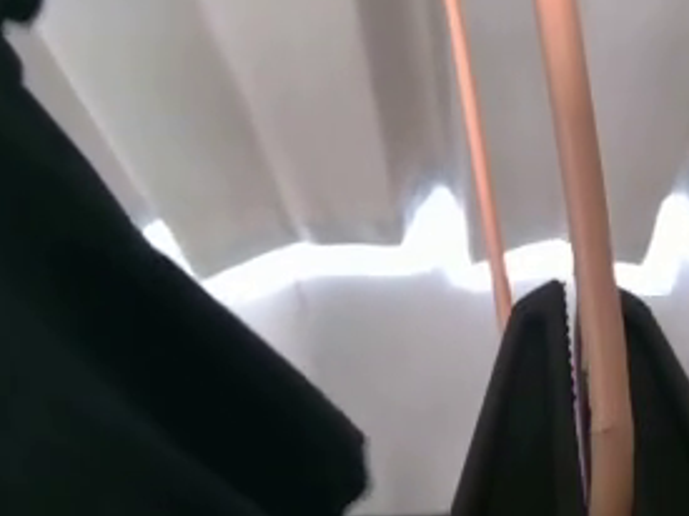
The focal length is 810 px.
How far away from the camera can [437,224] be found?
1.197m

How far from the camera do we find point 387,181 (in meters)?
1.094

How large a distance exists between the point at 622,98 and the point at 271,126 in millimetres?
417

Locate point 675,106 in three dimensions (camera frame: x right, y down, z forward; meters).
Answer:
(0.377, -0.176, 0.886)

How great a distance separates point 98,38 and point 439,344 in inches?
22.91

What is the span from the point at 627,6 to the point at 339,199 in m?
0.498

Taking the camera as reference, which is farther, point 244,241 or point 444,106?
point 244,241

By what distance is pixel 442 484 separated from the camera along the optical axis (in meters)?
1.087

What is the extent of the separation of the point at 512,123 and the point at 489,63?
100 mm

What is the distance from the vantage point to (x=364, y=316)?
120.3 centimetres

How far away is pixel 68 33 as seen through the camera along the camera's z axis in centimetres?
90.0

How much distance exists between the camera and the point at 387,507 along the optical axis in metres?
1.086

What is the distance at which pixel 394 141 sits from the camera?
102.1cm

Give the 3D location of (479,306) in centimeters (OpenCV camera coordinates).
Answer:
(20.2, 7.2, 118.8)

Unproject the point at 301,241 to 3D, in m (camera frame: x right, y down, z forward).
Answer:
(-0.058, -0.023, 1.246)

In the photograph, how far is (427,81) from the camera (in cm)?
92.0

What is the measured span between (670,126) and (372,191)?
0.402 m

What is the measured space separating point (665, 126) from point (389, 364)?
0.508 meters

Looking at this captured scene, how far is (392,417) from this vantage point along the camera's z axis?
1.138 m
